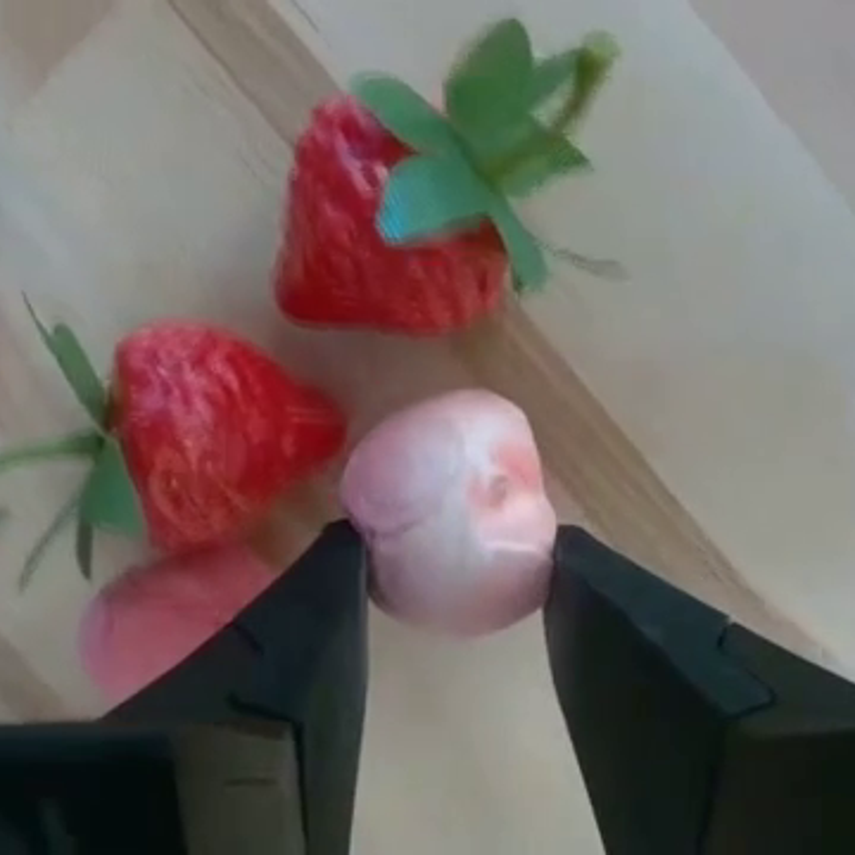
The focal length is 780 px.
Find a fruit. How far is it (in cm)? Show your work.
Pixel: (407, 236)
Edge pixels: (431, 333), (452, 75)
Size in pixels = sqrt((452 - 431)^2 + (333 - 75)^2) = 259 px
Real size ≈ 3.0 cm
Depth = focal length * real size / size in pixels = 780 * 3.0 / 259 = 9.0 cm
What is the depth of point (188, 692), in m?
0.061
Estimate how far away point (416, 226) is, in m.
0.083
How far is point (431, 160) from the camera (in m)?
0.087
